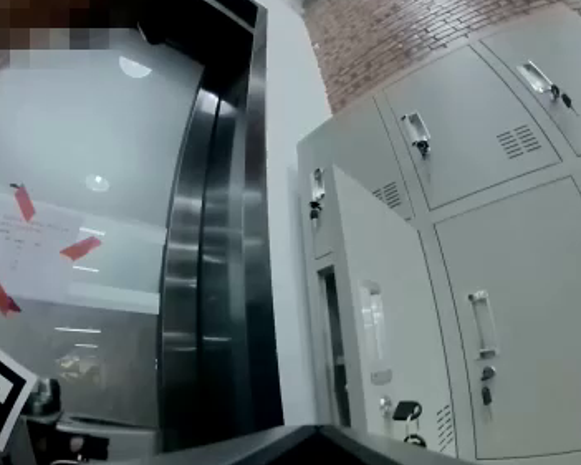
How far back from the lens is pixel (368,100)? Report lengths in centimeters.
roughly 67.4 centimeters
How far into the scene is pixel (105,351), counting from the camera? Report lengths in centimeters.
roughly 43.1 centimeters
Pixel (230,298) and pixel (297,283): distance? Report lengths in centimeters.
roughly 17.2 centimeters
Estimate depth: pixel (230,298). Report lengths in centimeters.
roughly 50.8 centimeters
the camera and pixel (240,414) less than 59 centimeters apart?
yes
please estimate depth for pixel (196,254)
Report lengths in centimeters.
roughly 67.4 centimeters
